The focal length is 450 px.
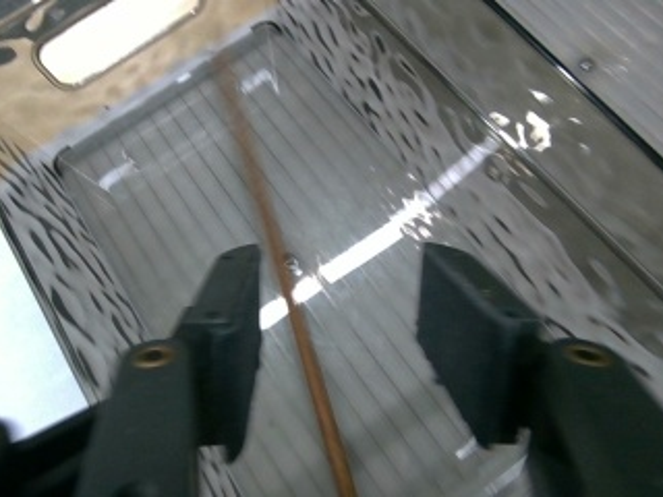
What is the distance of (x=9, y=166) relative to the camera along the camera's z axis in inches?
7.15

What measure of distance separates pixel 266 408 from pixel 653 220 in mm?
164

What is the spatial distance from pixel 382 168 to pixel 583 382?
17.4cm

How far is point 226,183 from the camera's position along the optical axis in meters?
0.23

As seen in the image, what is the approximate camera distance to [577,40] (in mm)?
245

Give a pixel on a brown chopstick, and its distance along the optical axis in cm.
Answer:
(276, 249), 21.8 cm

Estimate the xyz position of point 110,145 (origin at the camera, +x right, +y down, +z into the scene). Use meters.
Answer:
(-0.121, -0.056, 0.238)

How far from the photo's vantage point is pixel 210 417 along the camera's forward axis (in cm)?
7.4

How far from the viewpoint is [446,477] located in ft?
0.61

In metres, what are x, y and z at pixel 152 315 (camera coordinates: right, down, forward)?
(-0.086, 0.032, 0.209)

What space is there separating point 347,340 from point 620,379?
0.14 metres

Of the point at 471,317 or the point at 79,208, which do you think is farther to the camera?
the point at 79,208

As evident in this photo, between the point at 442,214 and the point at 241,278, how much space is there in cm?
14.9

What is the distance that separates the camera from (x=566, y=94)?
157 mm

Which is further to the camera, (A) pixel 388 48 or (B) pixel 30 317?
(B) pixel 30 317

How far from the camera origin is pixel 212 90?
0.807 feet

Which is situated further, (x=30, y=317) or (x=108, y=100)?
(x=108, y=100)

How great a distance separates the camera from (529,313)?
78mm
